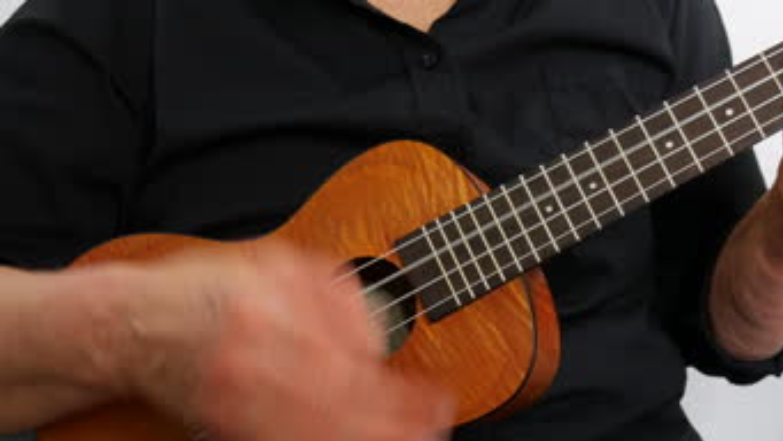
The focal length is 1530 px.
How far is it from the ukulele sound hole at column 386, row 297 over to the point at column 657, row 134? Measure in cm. Straight line: 15.7 cm.
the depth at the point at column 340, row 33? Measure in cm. It's roughly 81.0 cm from the lens.
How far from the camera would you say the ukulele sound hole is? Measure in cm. It's 76.4 cm away.
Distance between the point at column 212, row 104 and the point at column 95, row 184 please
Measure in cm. Approximately 8.0 cm.
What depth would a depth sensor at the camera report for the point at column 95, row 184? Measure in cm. It's 81.6 cm away.
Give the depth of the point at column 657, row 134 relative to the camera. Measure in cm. The camera is 73.4 cm from the point at column 657, row 134.
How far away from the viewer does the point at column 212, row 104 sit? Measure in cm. Roughly 79.7 cm from the viewpoint.
